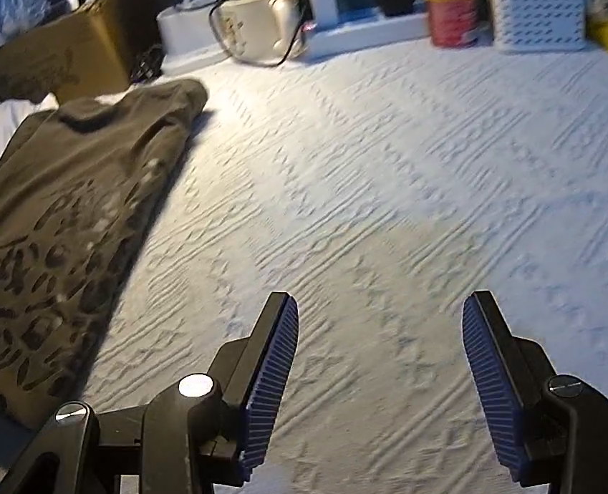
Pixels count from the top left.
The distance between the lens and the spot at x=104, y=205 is 328 mm.
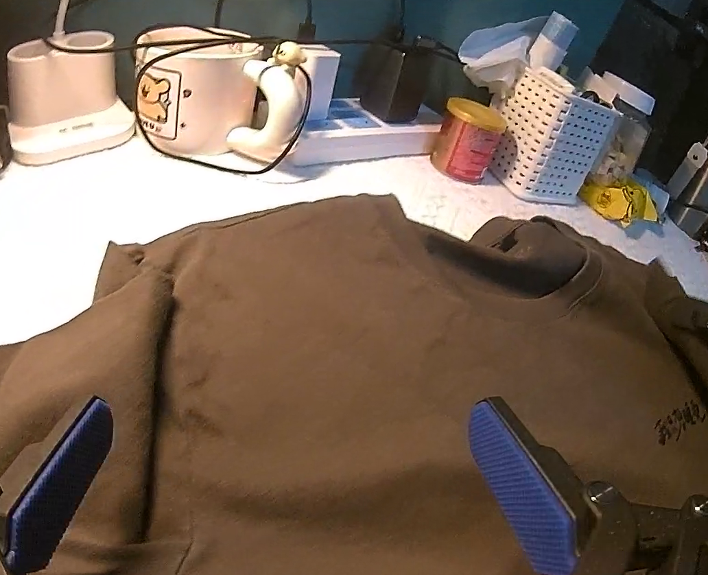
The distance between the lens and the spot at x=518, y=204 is 364 mm.
